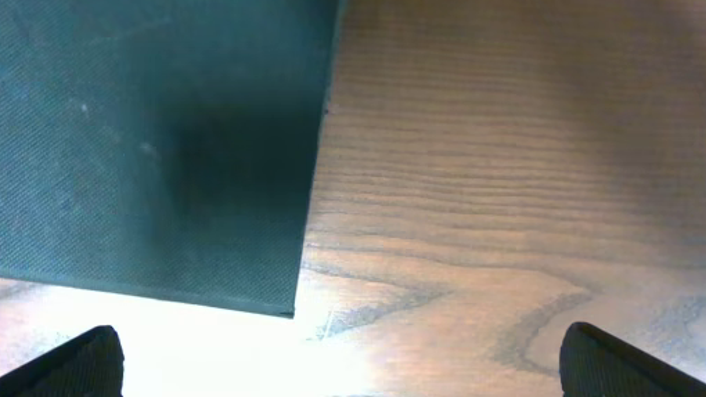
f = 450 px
How far does the camera sit from point (x=92, y=33)? No need to be exact. Spell it out.

one hundred twenty-one millimetres

Determine whether point (x=238, y=64) is positioned at a distance of less than 200 millimetres from the camera.

yes

How far away does point (x=590, y=56) sit from the point where this was shot? No need to be exact. Spell it out.

two hundred thirty-seven millimetres

Measure point (x=20, y=356) to point (x=92, y=33), straight line. No need to be exact. Spell it out.

one hundred seventy-two millimetres

What's the straight distance from point (x=346, y=321) over to point (x=0, y=385)? No need to be exact. Spell it out.

one hundred seventy-three millimetres

